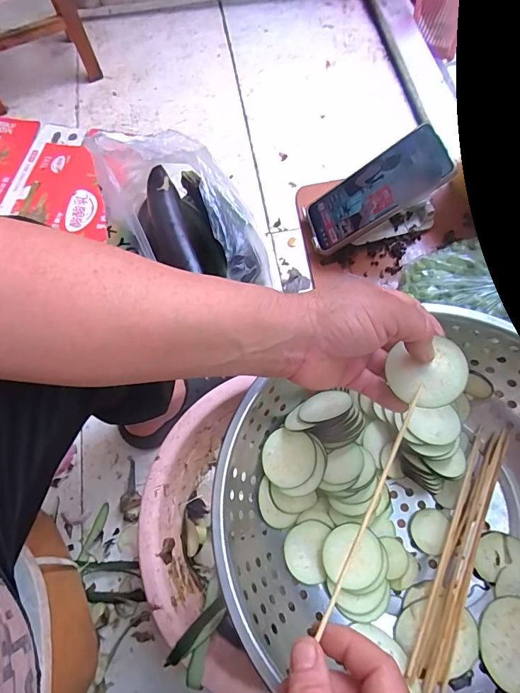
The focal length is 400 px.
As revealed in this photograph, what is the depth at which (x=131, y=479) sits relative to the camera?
0.66 metres

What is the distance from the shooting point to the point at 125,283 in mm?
224

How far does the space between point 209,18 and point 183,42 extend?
150 millimetres

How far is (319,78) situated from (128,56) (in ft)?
1.66

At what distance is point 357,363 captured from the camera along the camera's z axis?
303 mm

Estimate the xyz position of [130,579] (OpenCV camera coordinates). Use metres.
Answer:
(-0.199, 0.360, 0.613)

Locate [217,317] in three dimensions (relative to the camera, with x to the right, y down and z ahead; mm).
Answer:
(-26, -17, 240)

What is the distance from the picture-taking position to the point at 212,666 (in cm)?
44.5

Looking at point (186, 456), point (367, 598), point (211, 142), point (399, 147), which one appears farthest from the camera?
point (211, 142)

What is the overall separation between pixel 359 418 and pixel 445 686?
0.21m

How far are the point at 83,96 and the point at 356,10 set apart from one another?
2.497 ft

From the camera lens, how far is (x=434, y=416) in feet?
1.22

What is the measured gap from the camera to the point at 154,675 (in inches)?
22.41

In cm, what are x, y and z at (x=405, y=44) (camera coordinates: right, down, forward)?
(35.2, -73.1, 96.2)

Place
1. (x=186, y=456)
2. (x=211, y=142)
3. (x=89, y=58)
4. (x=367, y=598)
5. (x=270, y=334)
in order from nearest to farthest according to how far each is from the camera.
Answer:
(x=270, y=334) < (x=367, y=598) < (x=186, y=456) < (x=211, y=142) < (x=89, y=58)

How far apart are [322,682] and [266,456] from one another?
18.9 centimetres

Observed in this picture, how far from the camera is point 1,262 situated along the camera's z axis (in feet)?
0.65

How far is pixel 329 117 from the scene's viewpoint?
93.8 centimetres

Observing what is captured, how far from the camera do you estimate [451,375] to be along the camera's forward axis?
0.28 meters

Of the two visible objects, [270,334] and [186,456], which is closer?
[270,334]

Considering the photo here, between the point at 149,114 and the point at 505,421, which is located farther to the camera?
the point at 149,114

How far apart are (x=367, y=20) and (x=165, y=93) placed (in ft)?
1.89

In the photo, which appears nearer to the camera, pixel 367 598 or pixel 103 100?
pixel 367 598
